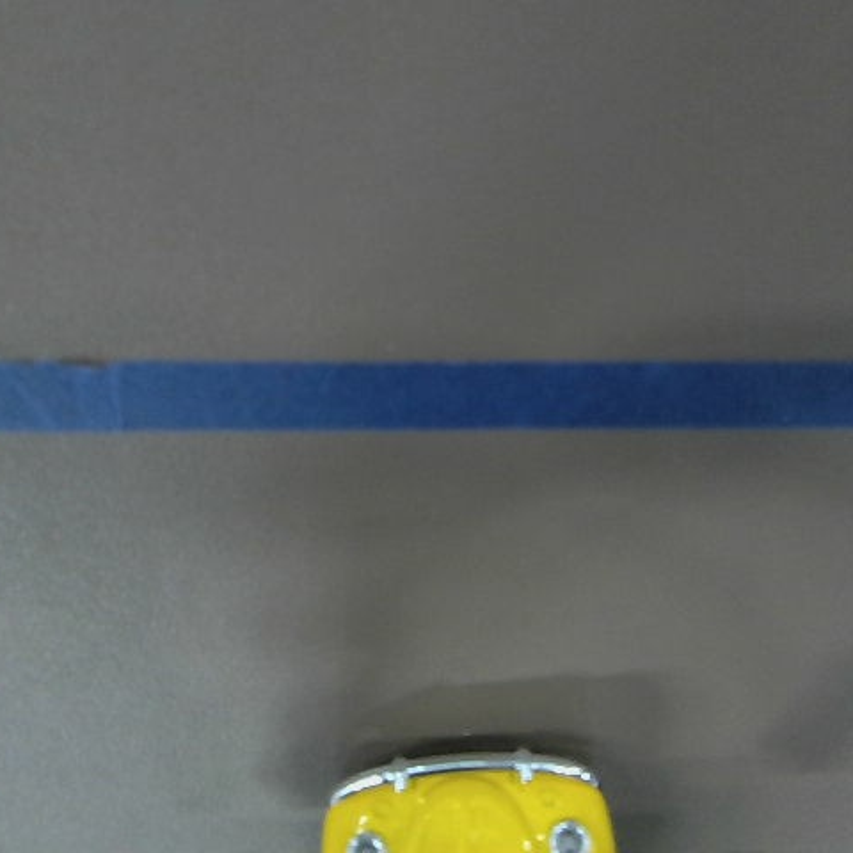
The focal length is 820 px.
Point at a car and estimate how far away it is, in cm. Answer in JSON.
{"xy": [521, 800], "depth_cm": 13.3}
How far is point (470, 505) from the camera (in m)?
0.118
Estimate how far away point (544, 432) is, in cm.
11.3
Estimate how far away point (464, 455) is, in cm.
11.4
